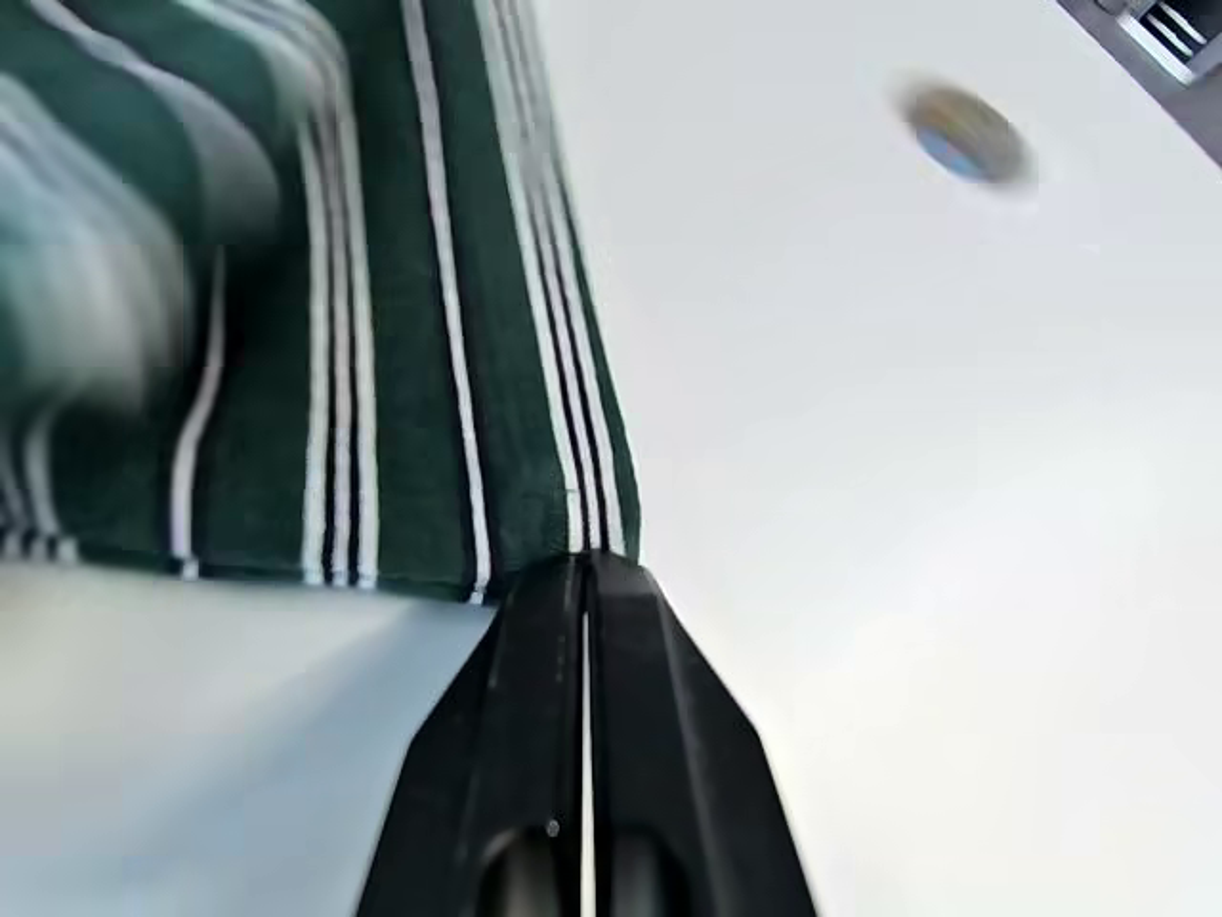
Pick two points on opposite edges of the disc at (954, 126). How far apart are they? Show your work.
True size ≈ 5.7 cm
Opposite edges: (907, 89), (1024, 181)
Size in pixels = √((1024 − 907)² + (181 − 89)²) = 149 px
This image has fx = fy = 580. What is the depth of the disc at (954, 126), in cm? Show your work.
Depth = focal length × true size / size in pixels = 580 × 5.7 / 149 = 22.2 cm
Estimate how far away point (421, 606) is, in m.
0.099
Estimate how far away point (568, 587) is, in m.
0.082
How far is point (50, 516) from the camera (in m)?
0.098
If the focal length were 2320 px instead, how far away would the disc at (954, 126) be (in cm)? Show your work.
Depth = focal length × true size / size in pixels = 2320 × 5.7 / 149 = 88.8 cm
